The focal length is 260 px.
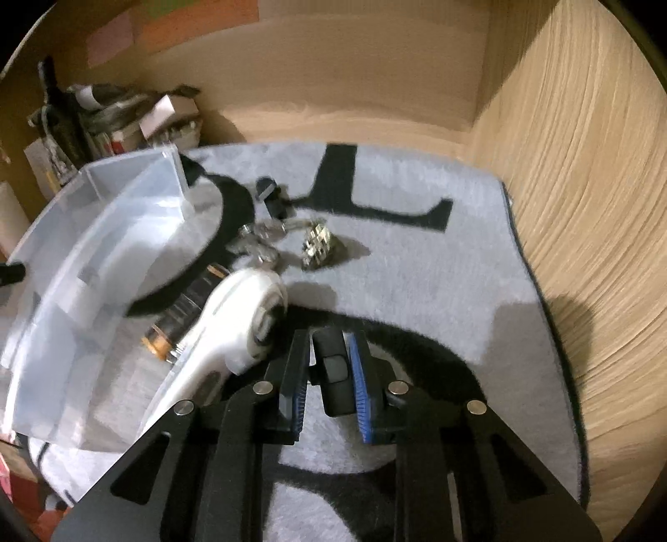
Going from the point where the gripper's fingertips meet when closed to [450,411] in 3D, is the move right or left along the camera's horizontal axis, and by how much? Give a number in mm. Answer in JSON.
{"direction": "right", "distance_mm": 38}

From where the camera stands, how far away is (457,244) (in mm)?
206

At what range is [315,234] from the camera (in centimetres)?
17.8

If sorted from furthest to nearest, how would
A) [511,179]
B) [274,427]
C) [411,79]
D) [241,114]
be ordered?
[241,114] > [411,79] > [511,179] > [274,427]

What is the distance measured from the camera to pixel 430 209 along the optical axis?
23.5cm

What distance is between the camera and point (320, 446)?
11.2 centimetres

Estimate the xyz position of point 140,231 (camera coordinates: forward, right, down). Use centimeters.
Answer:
(21.8, -19.8, -4.8)

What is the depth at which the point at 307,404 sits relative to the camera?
0.127 meters

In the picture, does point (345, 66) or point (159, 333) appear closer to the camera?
point (159, 333)

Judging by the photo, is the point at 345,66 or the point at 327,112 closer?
the point at 345,66

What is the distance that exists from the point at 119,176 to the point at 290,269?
0.227 metres

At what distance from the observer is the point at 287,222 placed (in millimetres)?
221

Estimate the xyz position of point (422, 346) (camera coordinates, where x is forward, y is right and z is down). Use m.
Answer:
(0.149, 0.060, 0.043)

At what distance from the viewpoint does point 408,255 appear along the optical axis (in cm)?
19.8

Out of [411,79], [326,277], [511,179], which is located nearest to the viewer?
[326,277]

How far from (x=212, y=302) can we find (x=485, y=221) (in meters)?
0.248

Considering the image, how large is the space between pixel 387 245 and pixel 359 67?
27.0 centimetres

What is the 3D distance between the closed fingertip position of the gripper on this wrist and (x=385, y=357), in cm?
3.9

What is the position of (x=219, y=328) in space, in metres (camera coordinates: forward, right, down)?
(0.119, -0.053, 0.026)

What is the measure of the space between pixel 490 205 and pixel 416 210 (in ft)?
0.279

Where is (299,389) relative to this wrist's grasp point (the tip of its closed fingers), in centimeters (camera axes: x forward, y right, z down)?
(-5.1, -1.0, 0.0)

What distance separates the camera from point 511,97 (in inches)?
7.05

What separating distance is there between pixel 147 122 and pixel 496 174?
0.490 metres

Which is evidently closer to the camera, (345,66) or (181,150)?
(345,66)

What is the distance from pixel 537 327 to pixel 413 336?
10.8 centimetres

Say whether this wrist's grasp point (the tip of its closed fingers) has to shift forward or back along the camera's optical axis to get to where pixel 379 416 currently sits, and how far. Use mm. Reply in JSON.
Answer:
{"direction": "back", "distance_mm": 62}

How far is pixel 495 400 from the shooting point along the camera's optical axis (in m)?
0.119
